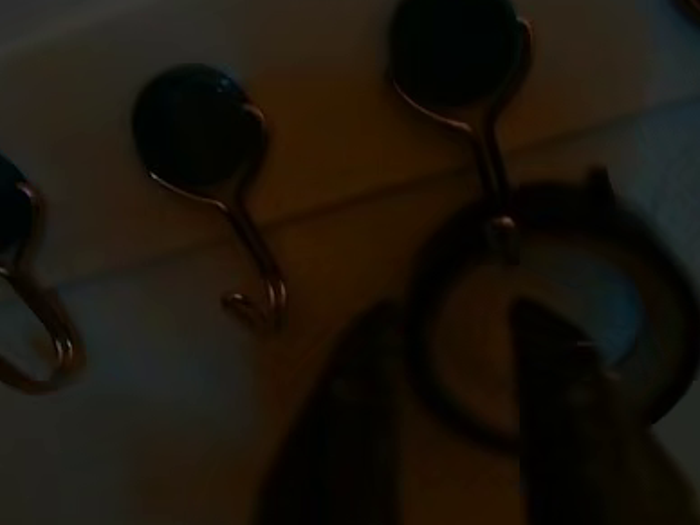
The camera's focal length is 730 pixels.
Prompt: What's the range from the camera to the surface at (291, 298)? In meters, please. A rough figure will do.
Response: Approximately 0.12 m

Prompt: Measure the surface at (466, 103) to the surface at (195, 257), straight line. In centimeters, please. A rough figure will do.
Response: Approximately 5 cm

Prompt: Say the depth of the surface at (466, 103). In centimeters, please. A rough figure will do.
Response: Approximately 10 cm

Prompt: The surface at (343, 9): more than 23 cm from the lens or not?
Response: No

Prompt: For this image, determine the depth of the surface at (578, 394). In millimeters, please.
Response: Approximately 80 mm

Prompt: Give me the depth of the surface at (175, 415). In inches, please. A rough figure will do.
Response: Approximately 5 in

